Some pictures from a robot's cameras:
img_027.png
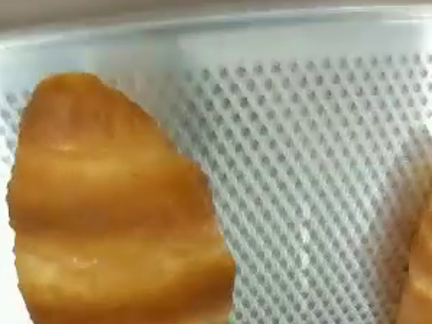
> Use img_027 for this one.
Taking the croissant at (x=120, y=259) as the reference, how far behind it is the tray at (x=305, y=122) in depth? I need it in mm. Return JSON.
{"result_mm": 145}
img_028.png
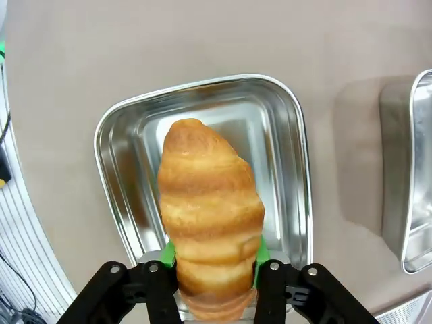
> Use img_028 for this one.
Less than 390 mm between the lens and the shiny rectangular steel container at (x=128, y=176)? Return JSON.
{"result": true}
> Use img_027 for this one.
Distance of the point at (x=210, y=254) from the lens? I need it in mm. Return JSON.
{"result_mm": 106}
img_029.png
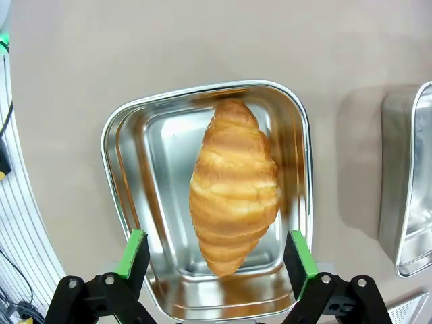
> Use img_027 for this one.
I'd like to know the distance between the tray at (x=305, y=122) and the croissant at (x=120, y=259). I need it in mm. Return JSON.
{"result_mm": 162}
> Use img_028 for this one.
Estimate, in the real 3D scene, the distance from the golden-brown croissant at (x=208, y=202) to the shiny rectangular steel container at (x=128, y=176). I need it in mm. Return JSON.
{"result_mm": 94}
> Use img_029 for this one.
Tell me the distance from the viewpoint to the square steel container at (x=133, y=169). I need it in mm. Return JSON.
{"result_mm": 172}
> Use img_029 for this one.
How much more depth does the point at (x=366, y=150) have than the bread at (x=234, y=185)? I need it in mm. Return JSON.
{"result_mm": 34}
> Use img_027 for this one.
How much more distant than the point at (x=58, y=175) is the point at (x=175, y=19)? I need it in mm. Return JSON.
{"result_mm": 117}
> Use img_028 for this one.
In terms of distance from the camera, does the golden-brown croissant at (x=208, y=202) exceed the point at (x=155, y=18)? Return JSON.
{"result": false}
